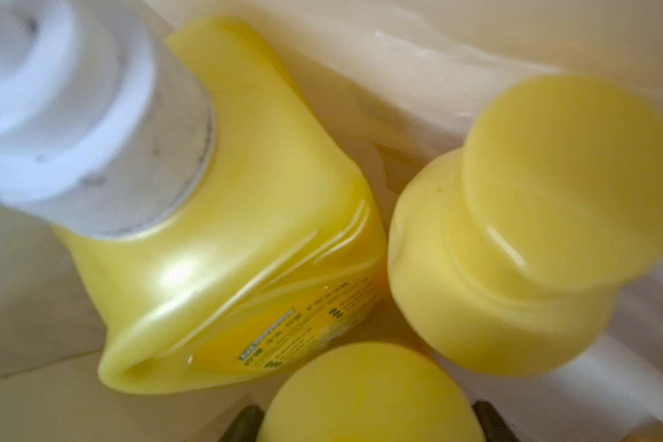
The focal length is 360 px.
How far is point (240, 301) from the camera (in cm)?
7.9
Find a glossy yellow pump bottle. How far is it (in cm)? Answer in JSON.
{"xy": [542, 215], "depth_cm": 4.4}
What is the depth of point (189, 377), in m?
0.112
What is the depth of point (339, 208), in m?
0.081
